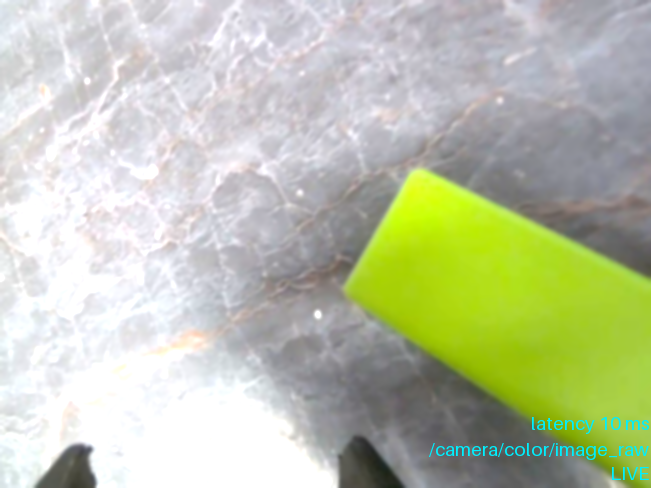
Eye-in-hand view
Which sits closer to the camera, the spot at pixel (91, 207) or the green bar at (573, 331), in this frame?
the green bar at (573, 331)
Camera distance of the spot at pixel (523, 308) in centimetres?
8.6cm
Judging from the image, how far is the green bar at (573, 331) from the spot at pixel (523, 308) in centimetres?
0.7cm
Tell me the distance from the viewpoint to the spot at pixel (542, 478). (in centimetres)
11.4cm
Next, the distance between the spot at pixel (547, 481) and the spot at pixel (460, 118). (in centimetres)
8.1cm
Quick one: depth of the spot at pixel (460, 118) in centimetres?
11.6cm
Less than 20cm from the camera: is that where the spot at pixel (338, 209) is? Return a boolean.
true
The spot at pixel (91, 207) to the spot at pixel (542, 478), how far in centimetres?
15.4cm
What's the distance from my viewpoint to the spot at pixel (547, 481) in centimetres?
11.3cm
